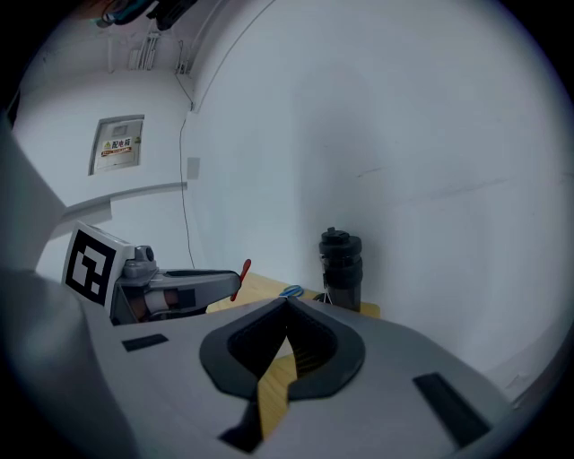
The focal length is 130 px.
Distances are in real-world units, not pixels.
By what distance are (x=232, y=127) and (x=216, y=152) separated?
0.225 metres

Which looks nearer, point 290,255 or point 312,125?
point 312,125

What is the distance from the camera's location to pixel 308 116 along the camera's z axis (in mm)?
285

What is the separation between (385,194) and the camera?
223mm

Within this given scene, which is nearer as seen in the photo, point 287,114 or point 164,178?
point 287,114

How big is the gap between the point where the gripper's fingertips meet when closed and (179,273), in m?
0.144

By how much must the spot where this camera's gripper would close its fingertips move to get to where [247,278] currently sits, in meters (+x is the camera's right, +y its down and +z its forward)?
(-0.183, 0.177, 0.497)

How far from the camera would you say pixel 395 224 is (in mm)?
221

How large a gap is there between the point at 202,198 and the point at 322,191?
1.067 m

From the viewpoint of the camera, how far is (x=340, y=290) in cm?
24.3

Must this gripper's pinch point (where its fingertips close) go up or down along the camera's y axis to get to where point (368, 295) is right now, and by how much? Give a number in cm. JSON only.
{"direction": "down", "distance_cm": 10.7}

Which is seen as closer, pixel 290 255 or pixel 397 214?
pixel 397 214

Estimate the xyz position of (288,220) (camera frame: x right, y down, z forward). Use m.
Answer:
(0.002, -0.026, 0.412)

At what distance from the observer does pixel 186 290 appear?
10.5 centimetres

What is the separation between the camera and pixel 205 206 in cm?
97.0

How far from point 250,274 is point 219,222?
0.409m

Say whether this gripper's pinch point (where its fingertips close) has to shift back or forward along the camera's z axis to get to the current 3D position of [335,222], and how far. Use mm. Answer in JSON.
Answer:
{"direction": "forward", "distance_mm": 202}

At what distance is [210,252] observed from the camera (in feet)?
3.351

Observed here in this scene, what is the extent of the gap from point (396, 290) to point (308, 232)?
26.0 cm

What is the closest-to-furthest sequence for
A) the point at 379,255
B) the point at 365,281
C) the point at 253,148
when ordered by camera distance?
the point at 379,255, the point at 365,281, the point at 253,148

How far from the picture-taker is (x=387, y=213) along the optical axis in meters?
0.228

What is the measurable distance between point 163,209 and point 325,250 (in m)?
1.241

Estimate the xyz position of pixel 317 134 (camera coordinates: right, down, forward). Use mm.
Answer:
(73, -231, 283)

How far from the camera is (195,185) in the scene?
1001 millimetres

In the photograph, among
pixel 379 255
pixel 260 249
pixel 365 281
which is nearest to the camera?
pixel 379 255

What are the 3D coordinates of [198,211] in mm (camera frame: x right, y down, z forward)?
(-762, -158, 1037)

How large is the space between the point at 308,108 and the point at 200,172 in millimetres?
1029
